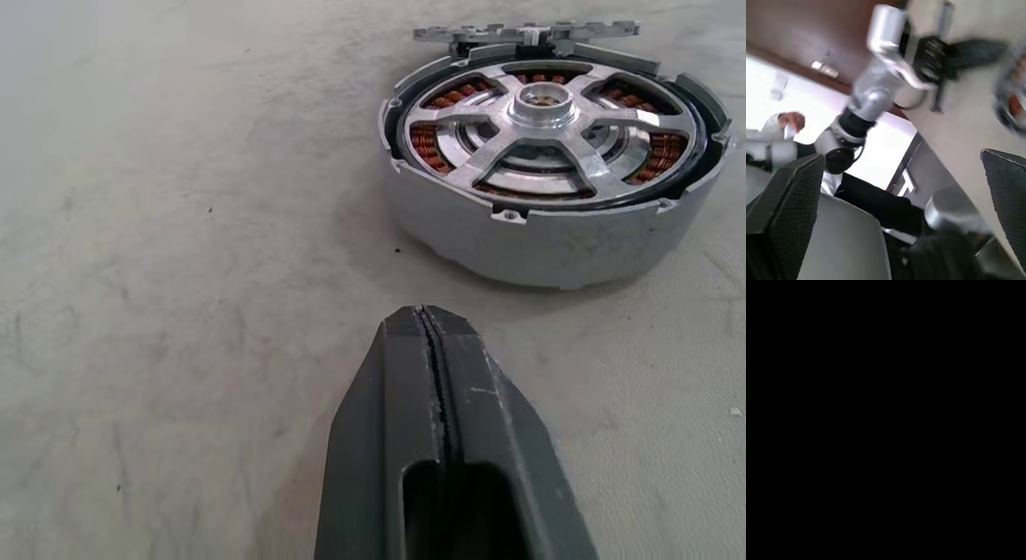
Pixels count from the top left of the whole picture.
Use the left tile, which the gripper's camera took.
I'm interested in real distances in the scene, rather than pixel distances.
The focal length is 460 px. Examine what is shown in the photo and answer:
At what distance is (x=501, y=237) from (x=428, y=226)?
0.020m

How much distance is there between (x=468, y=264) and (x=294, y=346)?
45 millimetres

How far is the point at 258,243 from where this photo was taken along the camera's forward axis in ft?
0.416

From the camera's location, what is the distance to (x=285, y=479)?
8.0 centimetres

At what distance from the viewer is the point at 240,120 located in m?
0.174

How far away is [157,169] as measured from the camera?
0.509ft

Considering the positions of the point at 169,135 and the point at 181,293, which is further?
the point at 169,135

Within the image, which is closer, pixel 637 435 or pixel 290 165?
pixel 637 435

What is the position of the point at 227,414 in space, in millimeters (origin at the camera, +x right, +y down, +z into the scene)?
(-29, 27, 92)

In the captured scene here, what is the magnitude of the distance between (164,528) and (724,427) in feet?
0.327

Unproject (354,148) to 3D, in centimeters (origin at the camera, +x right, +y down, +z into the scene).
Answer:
(-0.6, -4.4, 15.6)

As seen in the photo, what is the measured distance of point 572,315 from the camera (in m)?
0.102

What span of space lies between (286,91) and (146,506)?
0.157 metres

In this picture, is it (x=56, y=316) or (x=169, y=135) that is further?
(x=169, y=135)

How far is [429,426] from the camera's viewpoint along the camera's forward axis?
6.0 centimetres

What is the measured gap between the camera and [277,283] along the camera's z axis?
116 millimetres

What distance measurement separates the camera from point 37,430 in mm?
93
